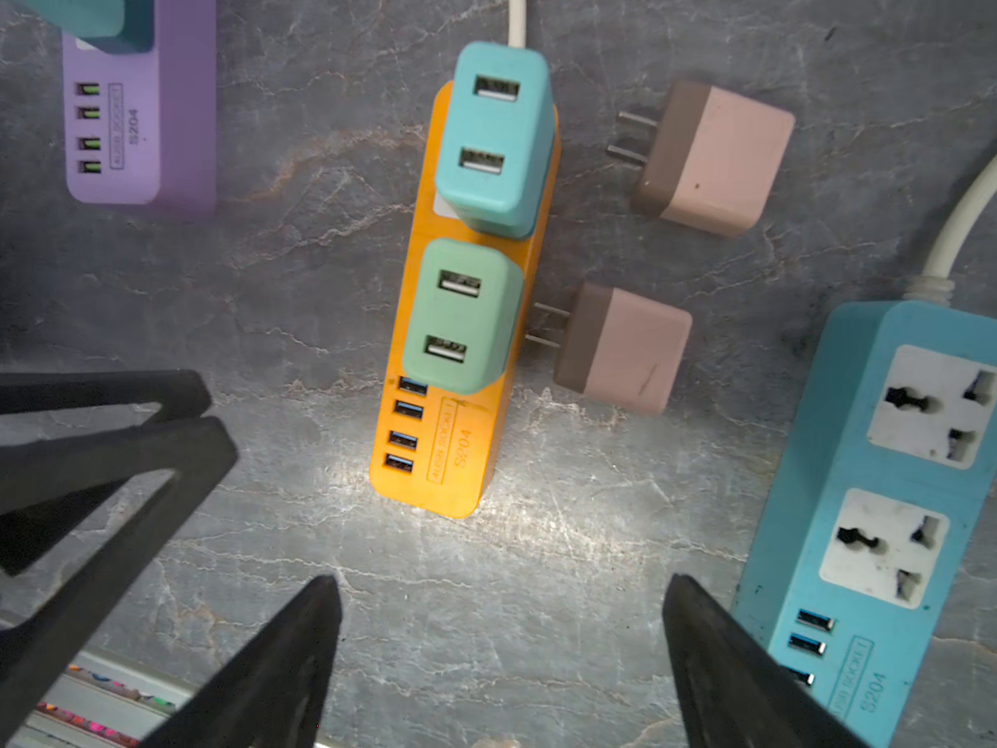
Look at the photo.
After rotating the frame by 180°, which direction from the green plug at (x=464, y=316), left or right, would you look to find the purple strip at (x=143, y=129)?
Right.
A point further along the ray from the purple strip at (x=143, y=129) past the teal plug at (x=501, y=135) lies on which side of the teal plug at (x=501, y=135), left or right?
Right.
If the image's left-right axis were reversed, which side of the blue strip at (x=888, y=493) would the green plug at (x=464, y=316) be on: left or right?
Right.
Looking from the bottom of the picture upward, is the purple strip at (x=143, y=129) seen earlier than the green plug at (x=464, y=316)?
No.
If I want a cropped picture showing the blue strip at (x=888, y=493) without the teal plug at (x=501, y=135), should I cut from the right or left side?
Left.
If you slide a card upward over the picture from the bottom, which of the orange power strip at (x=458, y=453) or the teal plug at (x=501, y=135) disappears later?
The teal plug.
